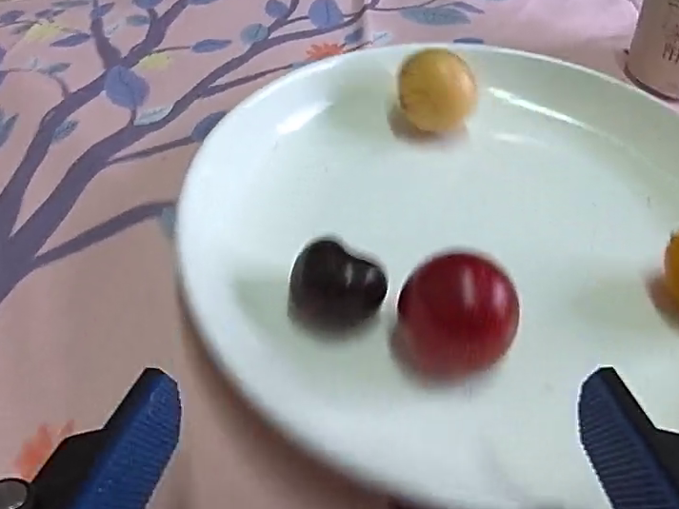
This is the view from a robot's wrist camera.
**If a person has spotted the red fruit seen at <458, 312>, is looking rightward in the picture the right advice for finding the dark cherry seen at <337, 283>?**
No.

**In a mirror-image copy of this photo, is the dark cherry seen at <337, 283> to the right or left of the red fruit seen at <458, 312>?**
Right.

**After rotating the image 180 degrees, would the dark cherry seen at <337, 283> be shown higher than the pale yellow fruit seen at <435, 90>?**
Yes.

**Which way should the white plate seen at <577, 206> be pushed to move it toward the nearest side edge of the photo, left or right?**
Right.

